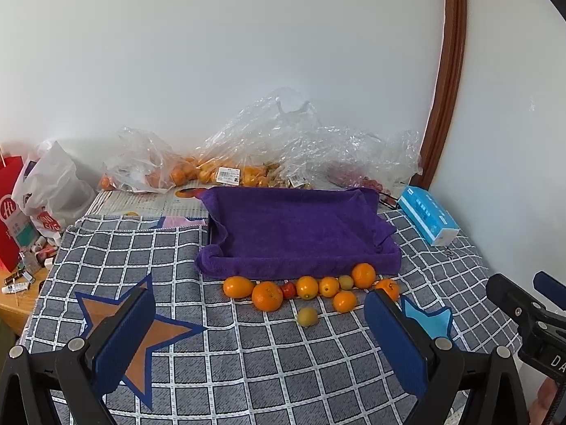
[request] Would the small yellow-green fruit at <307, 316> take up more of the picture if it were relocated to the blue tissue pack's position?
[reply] no
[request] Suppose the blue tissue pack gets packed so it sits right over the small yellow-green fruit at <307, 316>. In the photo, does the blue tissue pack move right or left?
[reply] left
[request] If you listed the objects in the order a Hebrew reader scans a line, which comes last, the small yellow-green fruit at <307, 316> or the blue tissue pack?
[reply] the small yellow-green fruit
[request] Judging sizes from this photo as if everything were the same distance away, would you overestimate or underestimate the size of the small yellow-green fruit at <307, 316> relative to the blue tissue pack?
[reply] overestimate
